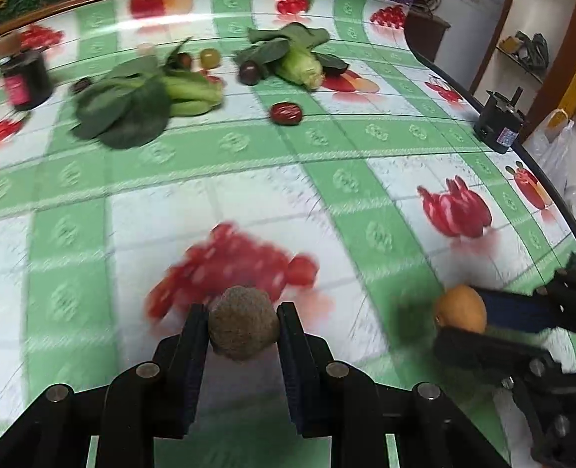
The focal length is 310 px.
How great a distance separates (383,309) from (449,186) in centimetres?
15.1

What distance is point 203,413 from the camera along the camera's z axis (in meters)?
0.119

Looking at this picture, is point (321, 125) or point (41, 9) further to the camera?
point (41, 9)

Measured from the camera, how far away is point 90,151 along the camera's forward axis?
0.196 meters

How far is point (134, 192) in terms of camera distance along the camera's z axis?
0.182 meters

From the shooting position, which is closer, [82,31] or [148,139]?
[148,139]

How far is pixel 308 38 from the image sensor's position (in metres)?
0.305

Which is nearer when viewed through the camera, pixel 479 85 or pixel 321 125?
pixel 321 125

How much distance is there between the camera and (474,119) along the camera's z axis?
1.204 feet

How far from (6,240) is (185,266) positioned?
5.18 inches

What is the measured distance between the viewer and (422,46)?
1266 mm

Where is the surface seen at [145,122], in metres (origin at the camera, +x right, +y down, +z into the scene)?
(-0.110, -0.089, 0.212)

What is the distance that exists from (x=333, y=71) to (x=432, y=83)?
204mm

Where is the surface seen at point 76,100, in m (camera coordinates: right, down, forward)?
(-0.176, -0.116, 0.199)

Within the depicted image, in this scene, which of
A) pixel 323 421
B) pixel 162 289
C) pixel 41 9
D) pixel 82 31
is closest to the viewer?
pixel 323 421

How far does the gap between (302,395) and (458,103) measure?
0.473 metres

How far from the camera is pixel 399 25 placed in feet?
1.481

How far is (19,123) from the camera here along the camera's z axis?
206 millimetres

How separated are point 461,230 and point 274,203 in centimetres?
15.5

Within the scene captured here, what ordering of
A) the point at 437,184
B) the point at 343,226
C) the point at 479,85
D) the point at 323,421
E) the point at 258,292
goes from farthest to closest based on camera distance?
the point at 479,85, the point at 437,184, the point at 343,226, the point at 258,292, the point at 323,421

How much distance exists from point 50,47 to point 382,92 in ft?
1.499

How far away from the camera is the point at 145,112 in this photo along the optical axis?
208mm

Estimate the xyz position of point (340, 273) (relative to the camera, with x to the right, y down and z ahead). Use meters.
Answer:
(0.031, 0.023, 0.177)
